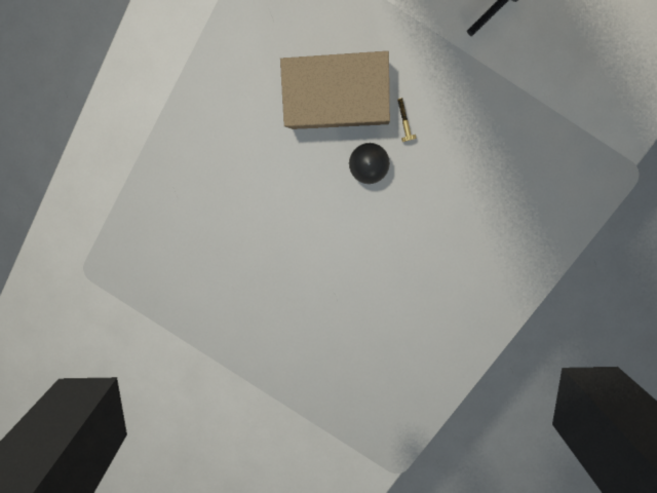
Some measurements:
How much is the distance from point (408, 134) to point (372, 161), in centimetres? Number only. 5.2
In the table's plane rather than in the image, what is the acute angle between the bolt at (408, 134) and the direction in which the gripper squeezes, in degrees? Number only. 76
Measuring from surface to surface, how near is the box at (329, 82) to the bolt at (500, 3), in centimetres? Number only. 7.5
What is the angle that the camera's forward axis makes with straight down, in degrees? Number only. 13
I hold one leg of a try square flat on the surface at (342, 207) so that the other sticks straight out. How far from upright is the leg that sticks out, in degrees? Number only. 0
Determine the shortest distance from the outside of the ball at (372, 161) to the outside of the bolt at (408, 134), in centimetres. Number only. 2.0
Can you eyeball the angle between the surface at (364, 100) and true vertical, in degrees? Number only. 90
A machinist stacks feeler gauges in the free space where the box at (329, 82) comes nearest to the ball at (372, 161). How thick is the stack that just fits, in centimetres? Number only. 1.7
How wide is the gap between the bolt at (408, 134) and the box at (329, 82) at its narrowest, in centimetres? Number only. 0.8
